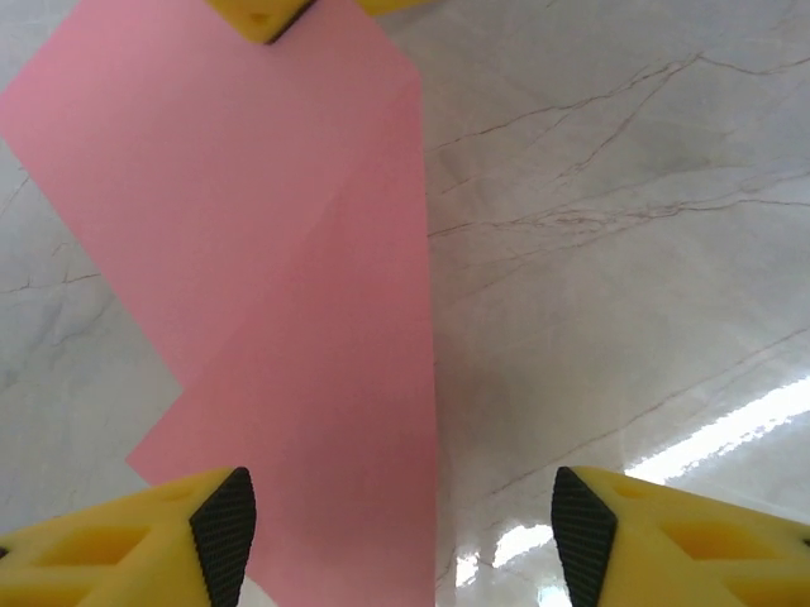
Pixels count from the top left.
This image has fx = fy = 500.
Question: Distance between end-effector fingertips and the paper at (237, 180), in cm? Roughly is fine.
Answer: About 10 cm.

